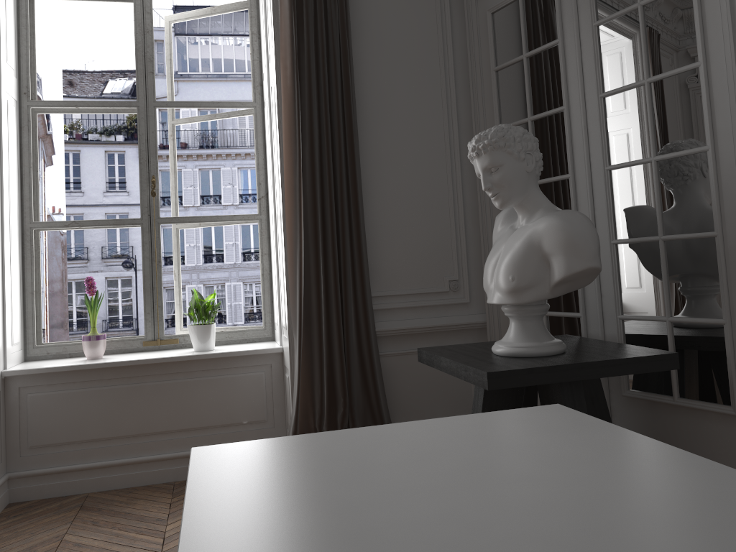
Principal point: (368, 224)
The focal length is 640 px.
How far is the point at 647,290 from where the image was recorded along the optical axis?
2.70m

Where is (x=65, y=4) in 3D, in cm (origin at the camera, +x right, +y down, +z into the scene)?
(-312, -227, 655)

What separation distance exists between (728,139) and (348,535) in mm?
2171

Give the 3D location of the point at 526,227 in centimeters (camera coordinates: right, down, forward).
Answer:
(61, 1, 245)

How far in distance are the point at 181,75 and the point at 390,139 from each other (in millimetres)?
4049

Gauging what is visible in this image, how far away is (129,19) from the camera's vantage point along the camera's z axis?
6.77 metres

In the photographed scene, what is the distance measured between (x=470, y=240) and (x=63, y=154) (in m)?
4.65

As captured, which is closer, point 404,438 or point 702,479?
point 702,479

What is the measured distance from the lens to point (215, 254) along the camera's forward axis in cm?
679

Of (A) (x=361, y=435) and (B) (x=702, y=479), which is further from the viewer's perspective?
(A) (x=361, y=435)

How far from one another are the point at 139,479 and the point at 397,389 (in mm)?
1496

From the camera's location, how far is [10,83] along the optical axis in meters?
3.65

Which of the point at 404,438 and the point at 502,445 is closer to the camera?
the point at 502,445

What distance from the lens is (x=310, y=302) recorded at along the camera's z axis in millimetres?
3328

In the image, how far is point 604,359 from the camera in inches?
88.8

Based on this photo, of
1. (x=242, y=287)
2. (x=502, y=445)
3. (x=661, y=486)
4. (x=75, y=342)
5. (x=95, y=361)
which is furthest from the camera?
(x=242, y=287)

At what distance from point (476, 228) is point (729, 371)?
5.23 ft

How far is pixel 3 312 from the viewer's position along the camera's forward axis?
3.41 meters

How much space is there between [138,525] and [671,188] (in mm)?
2779

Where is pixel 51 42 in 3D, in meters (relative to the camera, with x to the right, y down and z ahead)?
(-3.22, -1.85, 6.47)

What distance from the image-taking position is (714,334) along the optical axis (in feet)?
8.02

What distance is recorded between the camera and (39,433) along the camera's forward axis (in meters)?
3.40

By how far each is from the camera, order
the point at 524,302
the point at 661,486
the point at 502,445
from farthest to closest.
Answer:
the point at 524,302 → the point at 502,445 → the point at 661,486
